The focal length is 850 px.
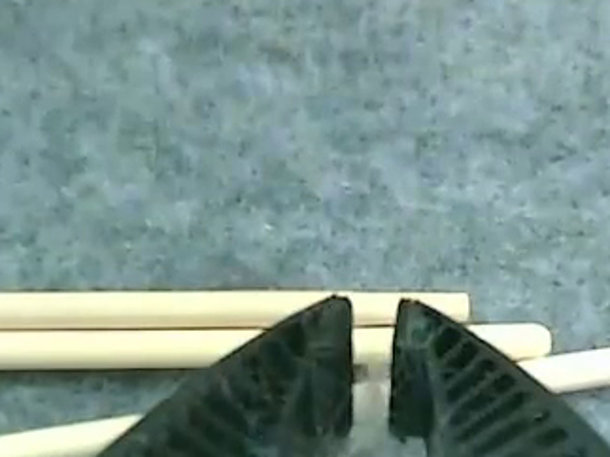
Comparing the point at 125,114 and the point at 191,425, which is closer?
the point at 191,425

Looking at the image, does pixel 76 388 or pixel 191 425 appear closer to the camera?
pixel 191 425

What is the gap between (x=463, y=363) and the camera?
0.111 m

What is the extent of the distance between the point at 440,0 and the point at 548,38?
0.020m

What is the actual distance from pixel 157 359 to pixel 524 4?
0.084 m

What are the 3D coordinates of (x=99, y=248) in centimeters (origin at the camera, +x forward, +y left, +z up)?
(14.1, 3.2, -0.3)

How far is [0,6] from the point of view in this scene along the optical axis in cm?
14.5

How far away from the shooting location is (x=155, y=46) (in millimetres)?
144

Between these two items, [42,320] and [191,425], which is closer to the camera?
[191,425]

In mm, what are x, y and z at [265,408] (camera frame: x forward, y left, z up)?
(105, 5, -21)

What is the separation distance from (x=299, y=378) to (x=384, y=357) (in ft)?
0.106

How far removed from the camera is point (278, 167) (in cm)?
14.1

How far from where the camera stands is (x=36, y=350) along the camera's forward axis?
13.5 cm

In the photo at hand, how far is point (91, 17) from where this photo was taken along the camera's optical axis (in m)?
0.145

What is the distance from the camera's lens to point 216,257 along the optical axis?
0.461ft

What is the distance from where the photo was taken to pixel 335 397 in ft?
0.382

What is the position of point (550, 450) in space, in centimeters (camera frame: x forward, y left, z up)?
(9.4, -2.7, -2.5)

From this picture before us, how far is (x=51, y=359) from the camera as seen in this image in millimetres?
136

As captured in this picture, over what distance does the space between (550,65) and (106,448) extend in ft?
0.302

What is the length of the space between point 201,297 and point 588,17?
0.080 meters

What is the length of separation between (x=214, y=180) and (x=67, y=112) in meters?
0.026
